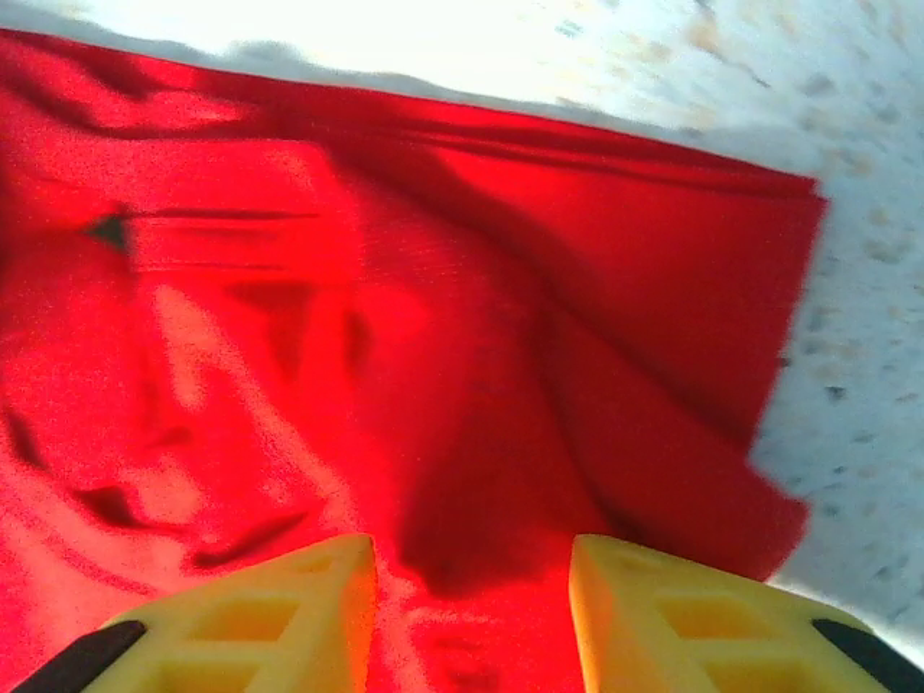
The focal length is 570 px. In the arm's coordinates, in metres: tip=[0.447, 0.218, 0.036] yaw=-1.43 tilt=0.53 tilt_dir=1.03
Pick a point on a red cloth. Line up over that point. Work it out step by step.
Red cloth: pixel (467, 335)
Where the gripper would land: (484, 549)
Gap right in the image ≈ -0.005 m
Gap up in the image ≈ 0.037 m
Image right, in the arm's axes = (cos(yaw), sin(yaw)) = (cos(-1.43), sin(-1.43)) = (0.140, -0.990)
Image up, in the arm's axes = (-sin(yaw), cos(yaw)) = (0.990, 0.140)
Move = gap right × image right + gap up × image up = -0.005 × (0.140, -0.990) + 0.037 × (0.990, 0.140) = (0.036, 0.010) m
Goal = tip + move = (0.447, 0.218) + (0.036, 0.010) = (0.483, 0.228) m
Length of the move = √(0.036² + 0.010²) = 0.037 m
Lined up before the move (within 0.02 m)? 0.037 ≥ 0.02, so no
